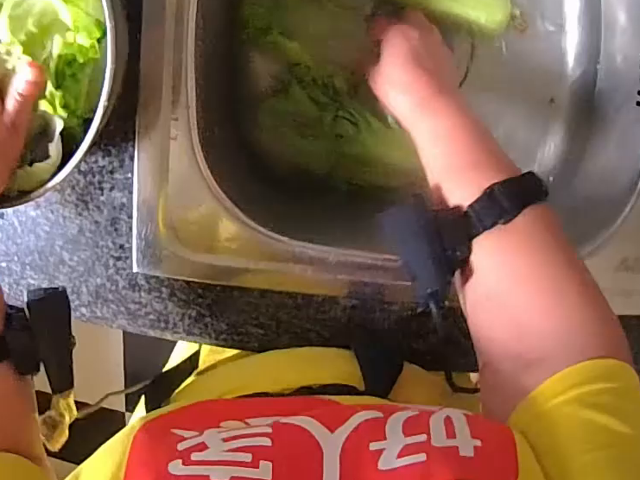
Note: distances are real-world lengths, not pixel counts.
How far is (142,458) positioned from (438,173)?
0.26m

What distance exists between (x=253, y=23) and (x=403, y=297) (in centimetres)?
27.3

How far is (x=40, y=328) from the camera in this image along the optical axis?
30.9 cm

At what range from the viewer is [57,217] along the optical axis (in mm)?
409

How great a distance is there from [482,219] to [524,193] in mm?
36

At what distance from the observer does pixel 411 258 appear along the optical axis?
1.129 ft

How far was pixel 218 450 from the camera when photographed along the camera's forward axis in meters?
0.24

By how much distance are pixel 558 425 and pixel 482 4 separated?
1.216 feet

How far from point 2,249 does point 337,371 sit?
1.031 ft

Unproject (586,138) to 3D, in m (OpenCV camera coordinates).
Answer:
(0.267, -0.088, 0.471)

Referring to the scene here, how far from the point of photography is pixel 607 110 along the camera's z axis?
443 millimetres

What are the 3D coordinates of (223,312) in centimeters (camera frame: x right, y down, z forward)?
(-7.8, 6.1, 43.3)

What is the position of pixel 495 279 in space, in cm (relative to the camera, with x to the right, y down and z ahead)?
(11.0, 2.6, 32.0)

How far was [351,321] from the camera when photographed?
0.44 metres

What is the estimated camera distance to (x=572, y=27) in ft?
1.51

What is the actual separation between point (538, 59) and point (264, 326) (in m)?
0.36

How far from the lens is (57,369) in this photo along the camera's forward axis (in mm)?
322

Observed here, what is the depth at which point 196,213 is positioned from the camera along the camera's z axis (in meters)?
0.40
